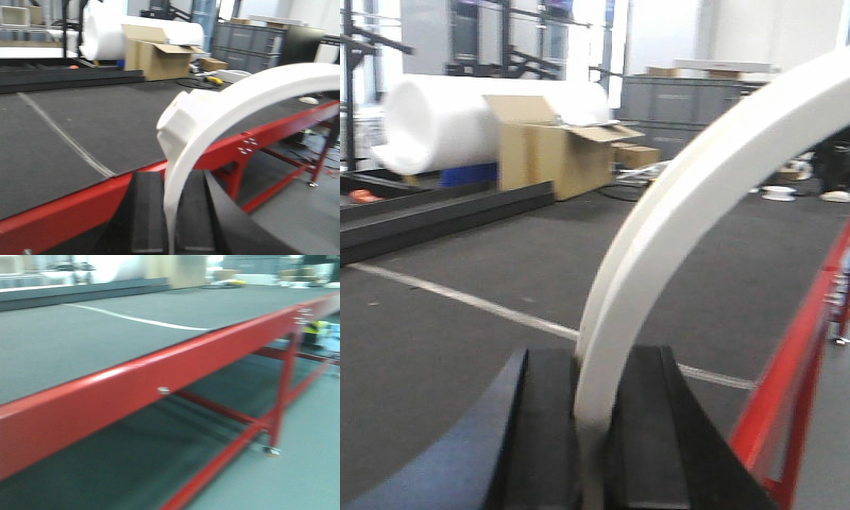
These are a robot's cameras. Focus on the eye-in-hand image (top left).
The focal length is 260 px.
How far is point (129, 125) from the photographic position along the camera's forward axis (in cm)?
105.3

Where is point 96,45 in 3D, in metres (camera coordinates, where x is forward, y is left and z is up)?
(1.967, 0.533, 0.543)

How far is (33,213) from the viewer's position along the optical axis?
56.6 centimetres

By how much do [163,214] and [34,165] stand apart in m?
0.733

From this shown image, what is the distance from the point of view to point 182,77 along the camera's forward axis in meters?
1.984

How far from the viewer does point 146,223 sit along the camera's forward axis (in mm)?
88

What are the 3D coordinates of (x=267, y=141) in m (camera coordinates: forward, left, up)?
(1.212, -0.444, -0.099)

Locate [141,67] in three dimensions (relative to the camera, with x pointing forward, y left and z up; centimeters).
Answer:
(176.0, 18.0, 34.1)

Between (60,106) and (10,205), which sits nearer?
(10,205)

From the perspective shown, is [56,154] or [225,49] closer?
[56,154]

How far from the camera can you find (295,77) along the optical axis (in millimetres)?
102

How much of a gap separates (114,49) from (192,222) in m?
2.005

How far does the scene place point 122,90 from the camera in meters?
1.509

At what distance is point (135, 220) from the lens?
3.55 inches

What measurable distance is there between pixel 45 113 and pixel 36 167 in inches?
16.76

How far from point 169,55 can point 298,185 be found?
1.466m

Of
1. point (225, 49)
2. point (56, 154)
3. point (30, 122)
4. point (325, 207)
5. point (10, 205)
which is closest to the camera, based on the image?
point (10, 205)

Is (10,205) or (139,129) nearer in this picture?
(10,205)

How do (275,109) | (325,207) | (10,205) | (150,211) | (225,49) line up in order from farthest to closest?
(225,49), (325,207), (275,109), (10,205), (150,211)

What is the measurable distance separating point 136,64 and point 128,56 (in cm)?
10.0

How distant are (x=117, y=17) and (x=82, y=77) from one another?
64.4 cm

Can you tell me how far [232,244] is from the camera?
7.1 centimetres

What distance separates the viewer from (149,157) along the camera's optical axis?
32.79 inches
